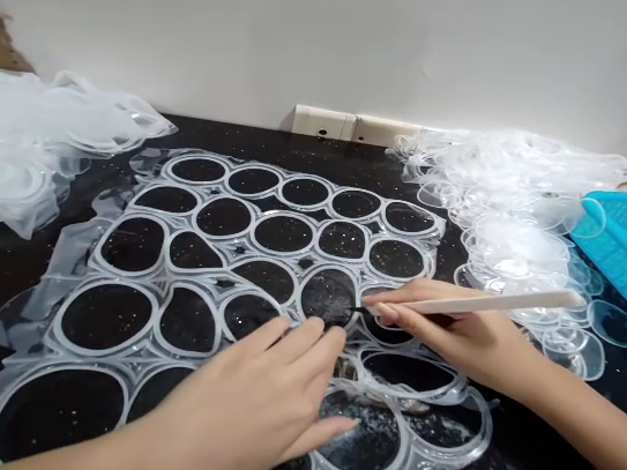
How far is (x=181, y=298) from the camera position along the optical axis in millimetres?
295

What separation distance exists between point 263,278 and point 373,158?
0.858 feet

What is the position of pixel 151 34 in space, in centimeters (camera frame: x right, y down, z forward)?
(-18.5, -30.4, 39.6)

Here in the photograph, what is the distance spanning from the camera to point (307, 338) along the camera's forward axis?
0.759 ft

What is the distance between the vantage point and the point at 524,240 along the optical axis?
0.357 meters

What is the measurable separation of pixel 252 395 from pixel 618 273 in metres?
0.359

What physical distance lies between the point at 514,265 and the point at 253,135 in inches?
14.35

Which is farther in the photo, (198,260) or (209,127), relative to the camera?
(209,127)

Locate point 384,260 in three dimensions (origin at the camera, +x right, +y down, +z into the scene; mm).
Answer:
(68, 30, 342)

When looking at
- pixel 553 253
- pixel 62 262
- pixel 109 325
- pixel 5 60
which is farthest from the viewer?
pixel 5 60

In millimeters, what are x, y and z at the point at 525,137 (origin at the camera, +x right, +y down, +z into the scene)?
(281, -169, 432)

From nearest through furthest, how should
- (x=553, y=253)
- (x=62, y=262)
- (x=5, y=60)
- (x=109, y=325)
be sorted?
(x=109, y=325) < (x=62, y=262) < (x=553, y=253) < (x=5, y=60)

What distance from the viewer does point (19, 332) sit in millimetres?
267

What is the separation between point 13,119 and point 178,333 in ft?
0.930

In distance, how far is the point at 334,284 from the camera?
32.0 cm

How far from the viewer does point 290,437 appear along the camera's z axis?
201 mm

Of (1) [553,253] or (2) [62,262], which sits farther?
(1) [553,253]

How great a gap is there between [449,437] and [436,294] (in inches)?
4.66

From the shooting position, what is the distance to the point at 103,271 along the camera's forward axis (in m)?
0.292

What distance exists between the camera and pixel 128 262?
30.8 centimetres

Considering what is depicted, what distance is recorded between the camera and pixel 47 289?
28.8 cm

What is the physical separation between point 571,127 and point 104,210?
566 millimetres

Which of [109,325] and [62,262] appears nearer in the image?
[109,325]
